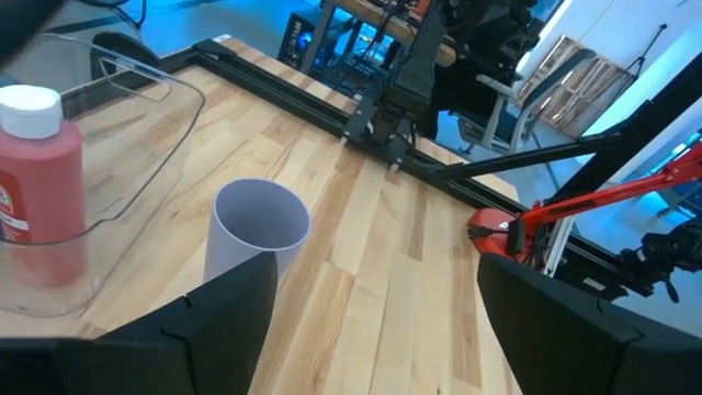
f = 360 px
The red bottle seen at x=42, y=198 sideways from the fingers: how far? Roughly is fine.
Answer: 8 inches to the left
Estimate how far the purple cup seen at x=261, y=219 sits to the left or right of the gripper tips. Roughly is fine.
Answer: 4 inches to the left
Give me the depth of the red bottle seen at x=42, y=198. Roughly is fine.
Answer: around 9 inches
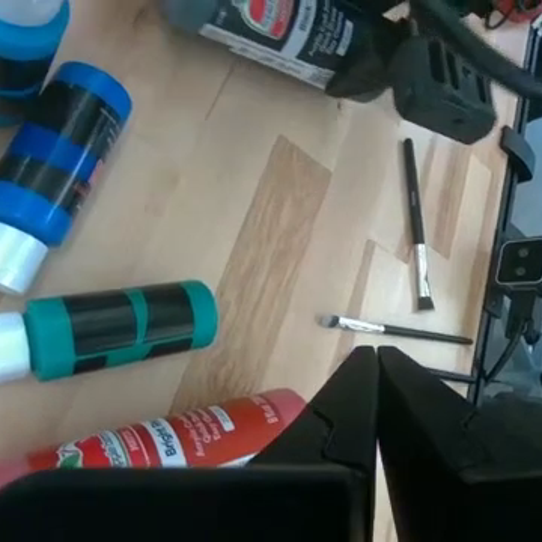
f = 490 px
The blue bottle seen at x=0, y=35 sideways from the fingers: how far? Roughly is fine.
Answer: 5 inches to the left
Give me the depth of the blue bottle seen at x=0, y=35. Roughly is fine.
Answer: around 6 inches
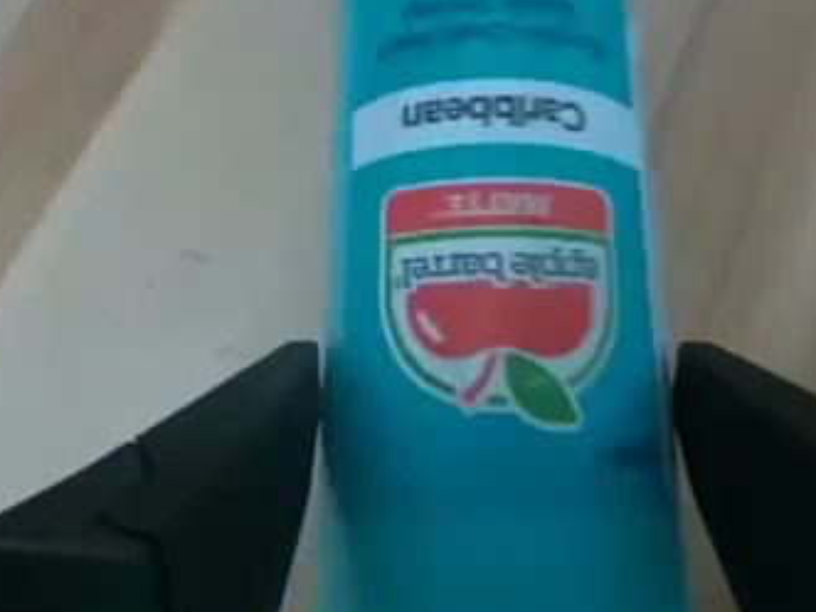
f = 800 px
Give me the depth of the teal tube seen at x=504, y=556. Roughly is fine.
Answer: around 3 inches
